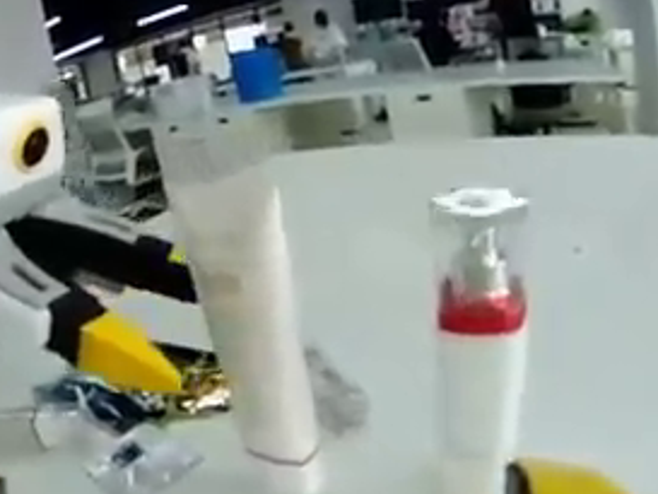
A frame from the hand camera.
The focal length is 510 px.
the spot at [553, 124] z-depth = 2.98 m
depth at the spot at [627, 126] = 2.53 m
camera range to the spot at [239, 95] = 2.97 m
